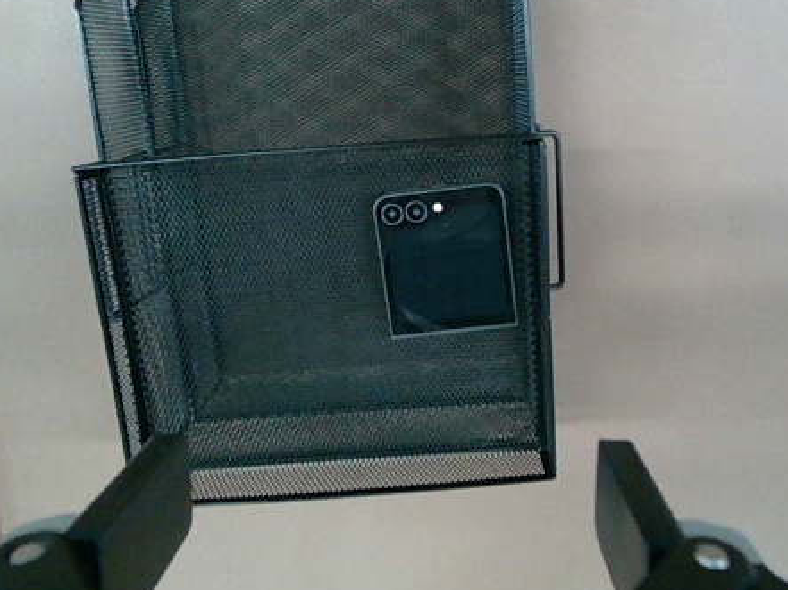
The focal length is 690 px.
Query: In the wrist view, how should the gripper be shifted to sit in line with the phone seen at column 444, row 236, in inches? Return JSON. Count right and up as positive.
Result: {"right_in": 0.5, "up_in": 0.7}
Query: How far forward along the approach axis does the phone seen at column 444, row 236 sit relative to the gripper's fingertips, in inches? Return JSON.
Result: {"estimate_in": 8.6}
